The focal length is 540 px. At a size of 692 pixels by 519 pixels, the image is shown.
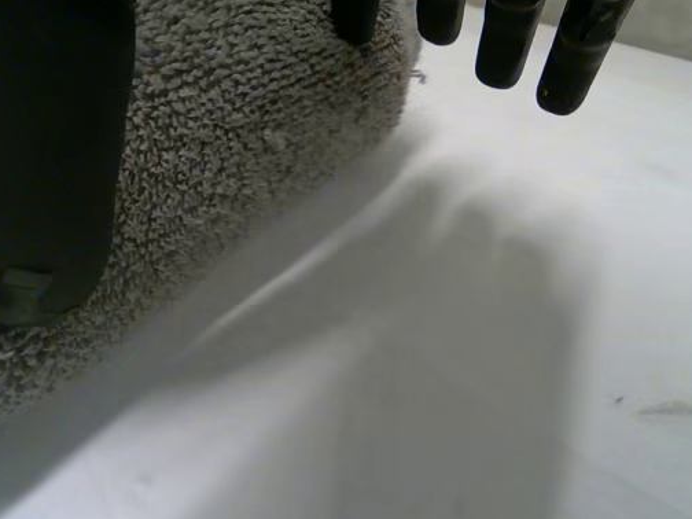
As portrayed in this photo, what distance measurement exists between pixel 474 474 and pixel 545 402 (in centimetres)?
3.1

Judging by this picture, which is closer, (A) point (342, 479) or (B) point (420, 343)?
(A) point (342, 479)

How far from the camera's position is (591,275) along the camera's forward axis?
0.613 ft

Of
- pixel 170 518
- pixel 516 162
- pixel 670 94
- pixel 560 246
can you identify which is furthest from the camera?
pixel 670 94

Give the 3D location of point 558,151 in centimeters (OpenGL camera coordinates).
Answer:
(10.6, 5.4, -27.0)

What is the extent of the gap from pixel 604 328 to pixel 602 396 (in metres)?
0.028

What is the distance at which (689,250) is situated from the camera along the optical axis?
8.21 inches

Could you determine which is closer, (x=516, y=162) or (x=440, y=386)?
(x=440, y=386)

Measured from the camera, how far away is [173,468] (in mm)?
115

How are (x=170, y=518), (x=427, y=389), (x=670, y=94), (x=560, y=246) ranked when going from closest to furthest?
(x=170, y=518)
(x=427, y=389)
(x=560, y=246)
(x=670, y=94)

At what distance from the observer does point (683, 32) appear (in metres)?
0.520

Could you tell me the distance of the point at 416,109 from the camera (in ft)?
0.965

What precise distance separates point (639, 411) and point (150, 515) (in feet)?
0.389

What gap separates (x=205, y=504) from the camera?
110 millimetres

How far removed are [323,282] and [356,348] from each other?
0.095ft

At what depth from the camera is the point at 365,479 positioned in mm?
116

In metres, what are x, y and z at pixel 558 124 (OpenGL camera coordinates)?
(0.120, 0.077, -0.305)

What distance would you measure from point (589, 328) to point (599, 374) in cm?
1.8

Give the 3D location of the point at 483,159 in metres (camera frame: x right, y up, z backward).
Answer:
(0.064, 0.046, -0.251)

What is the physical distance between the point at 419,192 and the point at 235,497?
14.1 cm

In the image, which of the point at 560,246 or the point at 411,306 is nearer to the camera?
the point at 411,306

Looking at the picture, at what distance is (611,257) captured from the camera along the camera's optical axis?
7.78 inches

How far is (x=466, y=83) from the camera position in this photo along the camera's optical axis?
0.343 meters
